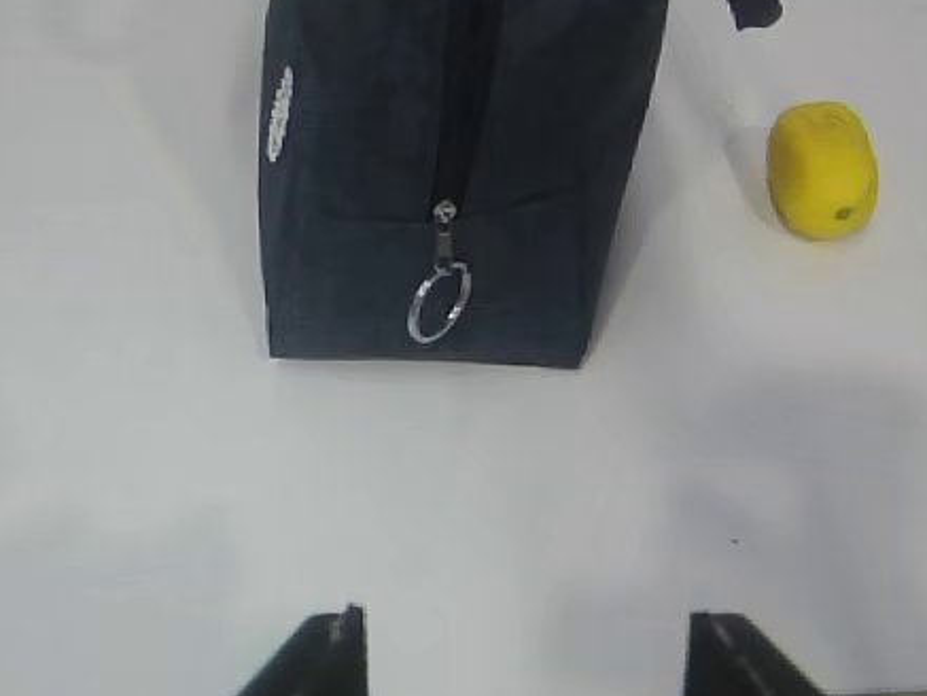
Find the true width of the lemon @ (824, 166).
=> 4.9cm
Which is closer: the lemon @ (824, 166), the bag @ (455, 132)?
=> the bag
